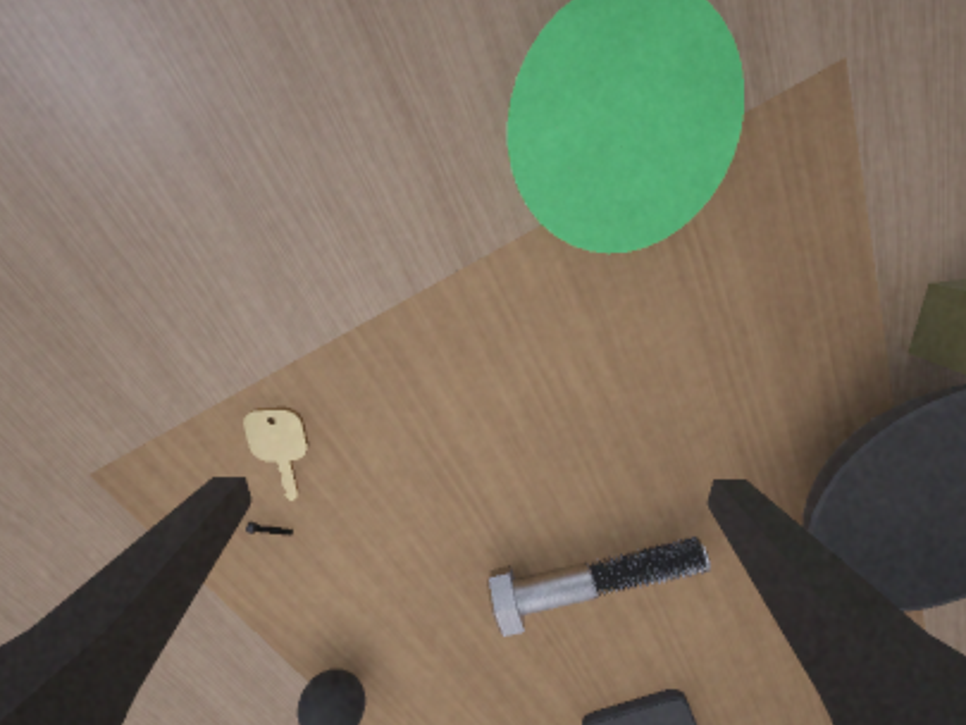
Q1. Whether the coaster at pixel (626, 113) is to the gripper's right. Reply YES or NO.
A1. YES

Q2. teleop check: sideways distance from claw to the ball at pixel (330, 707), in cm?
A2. About 8.5cm left.

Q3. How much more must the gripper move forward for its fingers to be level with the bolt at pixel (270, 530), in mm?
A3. Looks like 103mm.

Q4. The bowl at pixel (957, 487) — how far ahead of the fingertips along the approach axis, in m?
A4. Around 0.116m forward.

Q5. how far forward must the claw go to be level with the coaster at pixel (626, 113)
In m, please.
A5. Around 0.115m forward.

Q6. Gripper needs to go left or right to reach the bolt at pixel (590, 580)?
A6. It's right for the bolt at pixel (590, 580).

